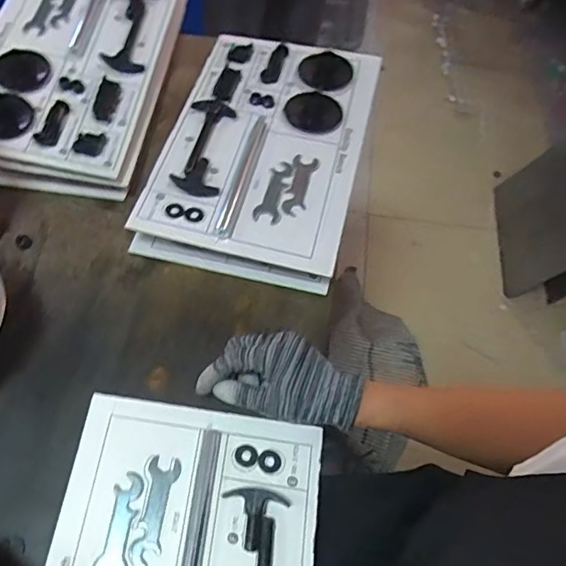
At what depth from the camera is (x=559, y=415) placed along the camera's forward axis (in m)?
0.435

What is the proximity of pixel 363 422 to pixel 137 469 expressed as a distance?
8.29 inches

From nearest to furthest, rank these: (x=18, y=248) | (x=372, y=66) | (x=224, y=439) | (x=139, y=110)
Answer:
1. (x=224, y=439)
2. (x=18, y=248)
3. (x=139, y=110)
4. (x=372, y=66)

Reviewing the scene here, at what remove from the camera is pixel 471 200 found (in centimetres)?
166.9

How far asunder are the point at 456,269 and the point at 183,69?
105.4 centimetres

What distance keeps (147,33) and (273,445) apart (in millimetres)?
557

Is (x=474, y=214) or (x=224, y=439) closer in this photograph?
(x=224, y=439)

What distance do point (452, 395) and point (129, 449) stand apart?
0.972 feet

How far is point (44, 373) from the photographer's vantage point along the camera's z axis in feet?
1.586

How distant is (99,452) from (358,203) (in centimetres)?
129.2

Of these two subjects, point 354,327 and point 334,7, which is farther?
point 334,7

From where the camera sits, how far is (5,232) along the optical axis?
1.881ft

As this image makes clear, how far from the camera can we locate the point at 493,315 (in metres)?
1.497

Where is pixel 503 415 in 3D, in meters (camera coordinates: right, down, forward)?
(0.184, 0.116, 0.446)

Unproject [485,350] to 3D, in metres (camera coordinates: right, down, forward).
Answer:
(0.533, 0.194, 1.431)

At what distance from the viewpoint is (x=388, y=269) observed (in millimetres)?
1521

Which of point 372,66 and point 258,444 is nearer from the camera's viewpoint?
point 258,444

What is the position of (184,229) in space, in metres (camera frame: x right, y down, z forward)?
(-0.107, -0.055, 0.540)

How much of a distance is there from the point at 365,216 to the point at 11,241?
1.182 m

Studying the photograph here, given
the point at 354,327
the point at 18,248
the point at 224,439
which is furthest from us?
the point at 354,327

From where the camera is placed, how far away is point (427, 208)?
164.2cm

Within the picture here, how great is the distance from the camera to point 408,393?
1.530ft

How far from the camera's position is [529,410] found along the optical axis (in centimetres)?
44.4
